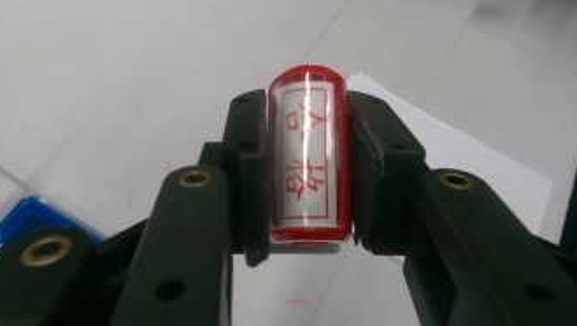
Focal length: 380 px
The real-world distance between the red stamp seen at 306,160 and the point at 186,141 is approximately 0.159 meters.
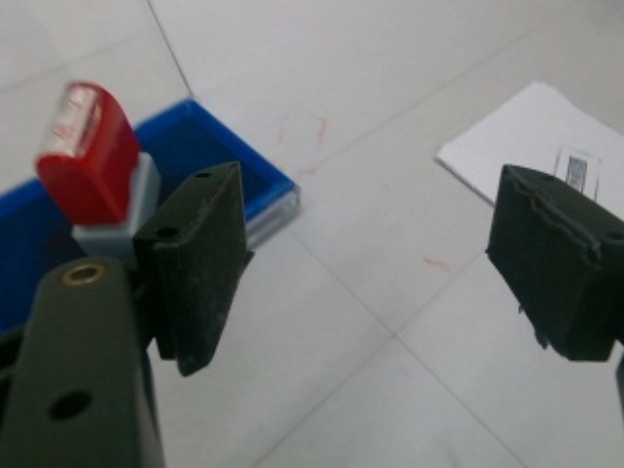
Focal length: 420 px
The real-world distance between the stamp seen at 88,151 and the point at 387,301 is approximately 0.128 meters.
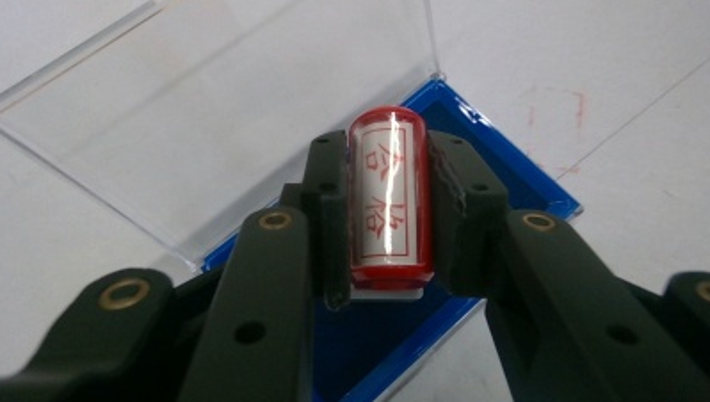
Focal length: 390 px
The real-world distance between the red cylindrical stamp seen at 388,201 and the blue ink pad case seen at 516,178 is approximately 0.085 meters.
